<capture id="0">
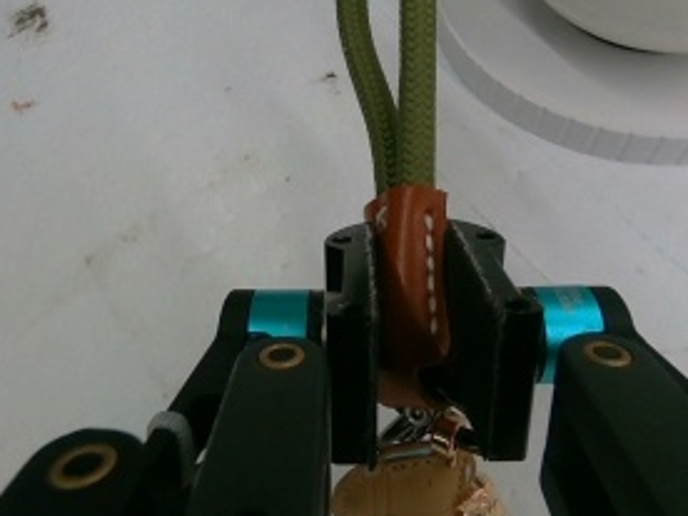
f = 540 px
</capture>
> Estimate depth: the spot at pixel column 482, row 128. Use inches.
8.1 inches
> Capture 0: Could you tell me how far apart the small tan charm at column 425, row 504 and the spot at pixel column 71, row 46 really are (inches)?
9.9 inches
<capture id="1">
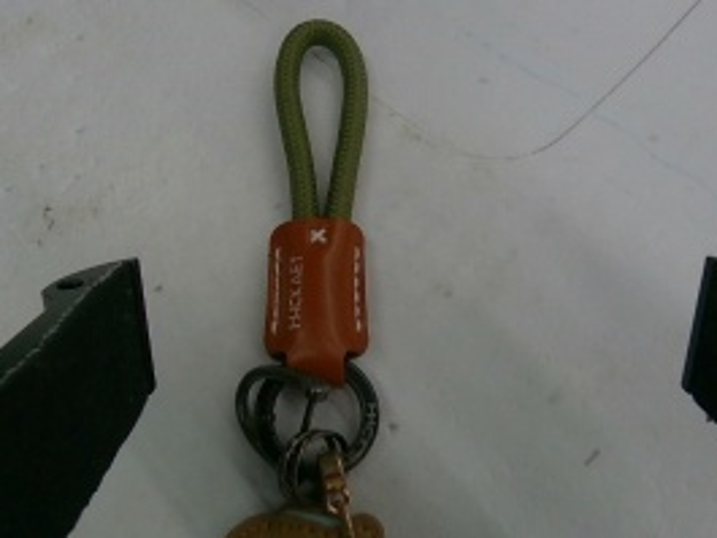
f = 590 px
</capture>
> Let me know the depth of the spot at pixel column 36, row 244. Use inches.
6.2 inches
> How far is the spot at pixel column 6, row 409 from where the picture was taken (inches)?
2.5 inches
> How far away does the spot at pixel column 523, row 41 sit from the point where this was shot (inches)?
6.9 inches
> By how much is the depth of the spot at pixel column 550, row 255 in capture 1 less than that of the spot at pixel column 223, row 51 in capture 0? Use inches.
3.5 inches
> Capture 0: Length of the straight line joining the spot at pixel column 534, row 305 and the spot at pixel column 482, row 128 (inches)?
5.7 inches
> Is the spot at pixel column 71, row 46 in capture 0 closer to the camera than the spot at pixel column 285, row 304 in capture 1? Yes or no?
No
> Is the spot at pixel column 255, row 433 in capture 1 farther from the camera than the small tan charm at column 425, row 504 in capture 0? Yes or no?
Yes
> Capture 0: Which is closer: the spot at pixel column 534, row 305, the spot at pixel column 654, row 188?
The spot at pixel column 534, row 305
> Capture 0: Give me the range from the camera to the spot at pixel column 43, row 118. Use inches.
9.2 inches
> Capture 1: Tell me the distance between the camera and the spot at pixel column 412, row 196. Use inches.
6.2 inches
